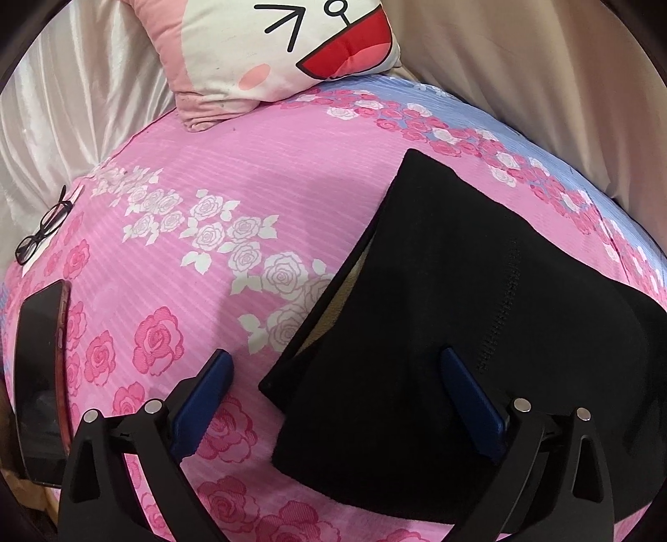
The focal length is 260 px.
### Between point (396, 478) and the pink rose-patterned bedsheet at (233, 175), which is further from where the shot was taken?
[A] the pink rose-patterned bedsheet at (233, 175)
[B] point (396, 478)
A

### Compute the depth of point (505, 145) in camera coordinates.
[A] 467 mm
[B] 268 mm
[C] 812 mm
B

### What is the true 3D distance from point (233, 394) to the pink rose-patterned bedsheet at (233, 175)?
[A] 165 mm
[B] 384 mm
[C] 587 mm
[D] 252 mm
A

### whats closer to the camera point (233, 394) or point (460, 98)
[A] point (460, 98)
[B] point (233, 394)
B

